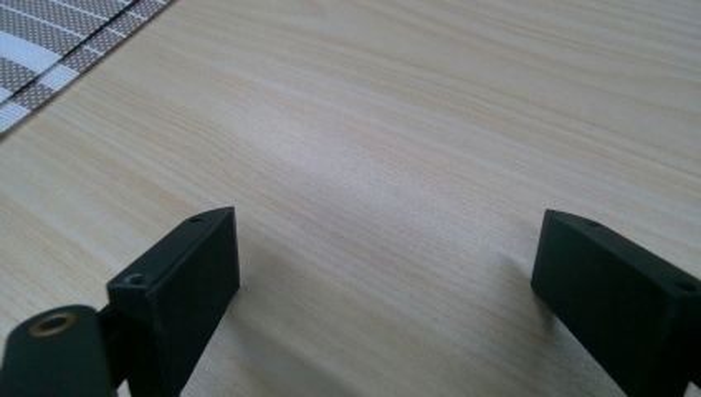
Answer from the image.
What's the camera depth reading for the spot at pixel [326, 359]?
9.2 centimeters
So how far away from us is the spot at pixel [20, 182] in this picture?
12.0 centimeters
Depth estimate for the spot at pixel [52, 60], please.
14.5 centimeters
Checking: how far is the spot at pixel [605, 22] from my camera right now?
15.5 centimeters
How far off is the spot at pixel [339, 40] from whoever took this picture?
15.2 centimeters
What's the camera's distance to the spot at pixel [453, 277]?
10.2 centimeters
